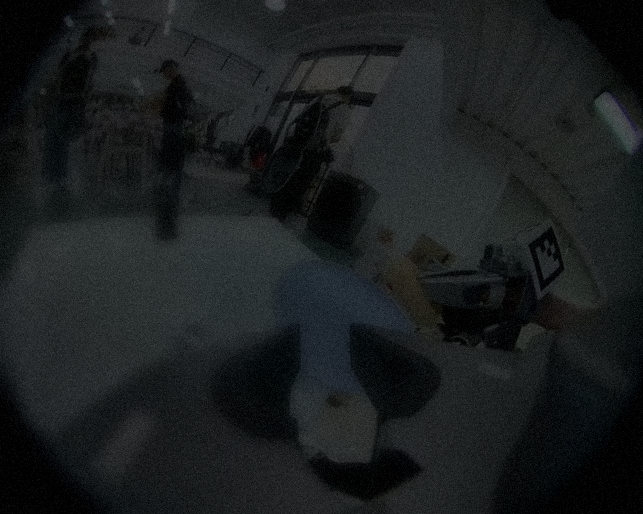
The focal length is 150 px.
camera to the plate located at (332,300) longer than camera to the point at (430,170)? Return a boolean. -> false
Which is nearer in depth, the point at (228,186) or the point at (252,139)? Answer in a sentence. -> The closer one is the point at (228,186).
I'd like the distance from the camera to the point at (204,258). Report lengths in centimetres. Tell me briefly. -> 21.8cm.
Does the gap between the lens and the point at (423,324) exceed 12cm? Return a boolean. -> true
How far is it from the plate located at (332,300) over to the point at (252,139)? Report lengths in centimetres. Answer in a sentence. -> They're about 436.0cm apart.
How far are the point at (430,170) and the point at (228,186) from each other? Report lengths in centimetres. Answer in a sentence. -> My estimate is 302.0cm.
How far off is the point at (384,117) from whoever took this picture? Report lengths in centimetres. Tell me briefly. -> Roughly 184.0cm.
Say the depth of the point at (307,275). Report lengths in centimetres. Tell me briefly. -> 26.0cm from the camera.
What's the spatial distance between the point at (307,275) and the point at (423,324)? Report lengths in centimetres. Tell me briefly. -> Approximately 19.0cm.
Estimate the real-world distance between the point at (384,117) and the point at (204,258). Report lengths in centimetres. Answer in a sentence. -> It comes to 294.7cm.
